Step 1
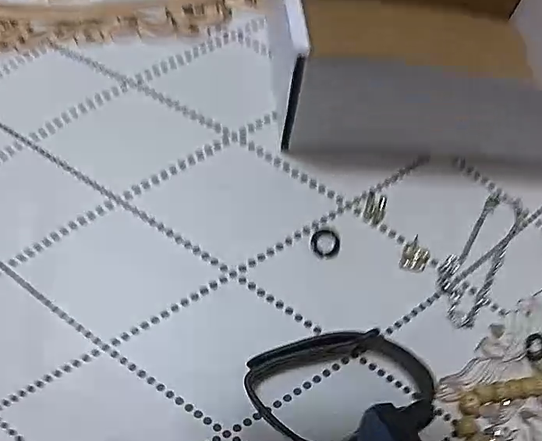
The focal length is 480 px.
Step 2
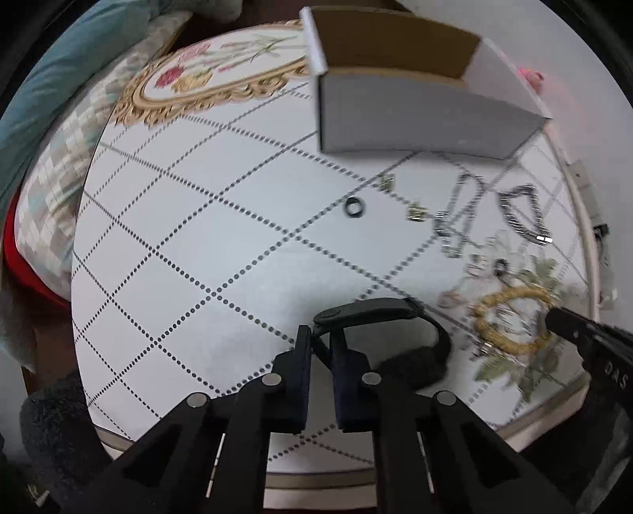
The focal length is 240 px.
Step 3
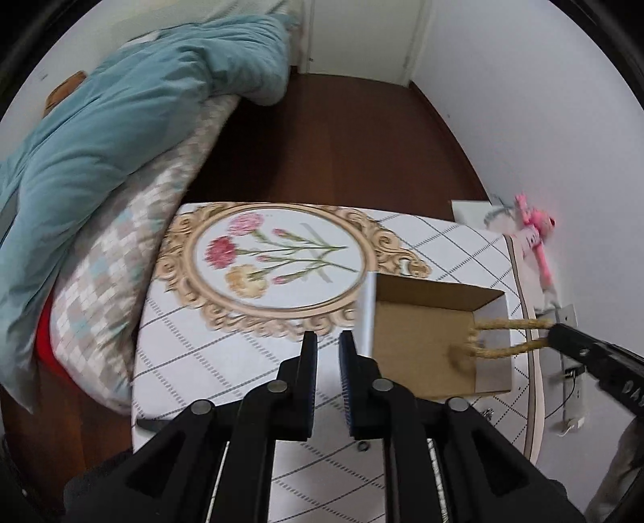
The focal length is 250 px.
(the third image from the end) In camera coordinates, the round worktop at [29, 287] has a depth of 19.4 cm.
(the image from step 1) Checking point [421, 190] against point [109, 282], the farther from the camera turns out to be point [421, 190].
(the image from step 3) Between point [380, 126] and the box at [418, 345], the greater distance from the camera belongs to point [380, 126].
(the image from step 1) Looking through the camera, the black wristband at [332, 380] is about 19.3 cm away.
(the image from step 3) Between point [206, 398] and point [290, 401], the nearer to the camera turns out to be point [290, 401].
